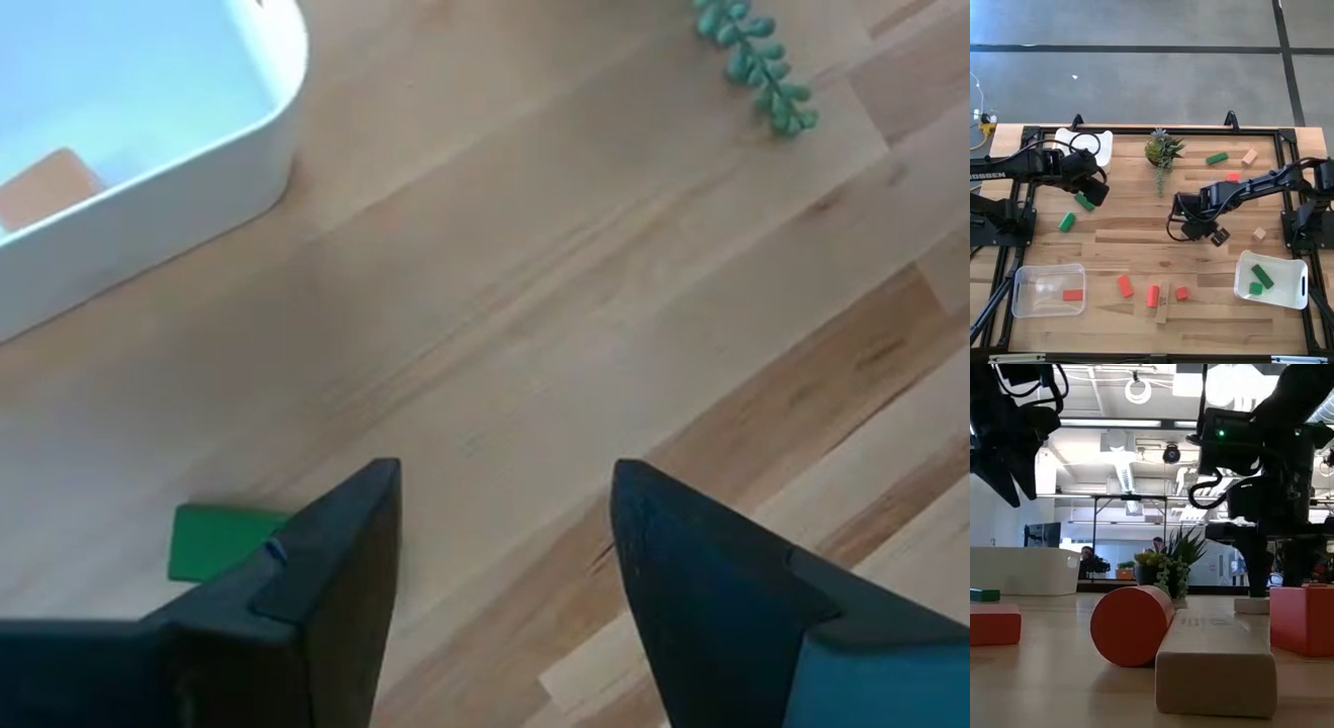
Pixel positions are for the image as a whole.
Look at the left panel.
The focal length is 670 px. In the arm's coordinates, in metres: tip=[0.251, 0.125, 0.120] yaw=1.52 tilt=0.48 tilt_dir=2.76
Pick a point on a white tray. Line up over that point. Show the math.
White tray: at (271, 126)
Going straight down, the gripper lands at: (425, 467)
Error right in the image: about -0.047 m
Error up in the image: about 0.087 m
Image right, in the arm's axes = (cos(yaw), sin(yaw)) = (cos(1.52), sin(1.52)) = (0.051, 0.999)
Image up, in the arm's axes = (-sin(yaw), cos(yaw)) = (-0.999, 0.051)
Move = error right * image right + error up * image up = -0.047 * (0.051, 0.999) + 0.087 * (-0.999, 0.051) = (-0.089, -0.043) m
New position = tip + move = (0.251, 0.125) + (-0.089, -0.043) = (0.162, 0.082) m
Distance to move = sqrt((-0.089)^2 + (-0.043)^2) = 0.099 m
Lined up before the move (within 0.02 m)? 0.099 >= 0.02, so no
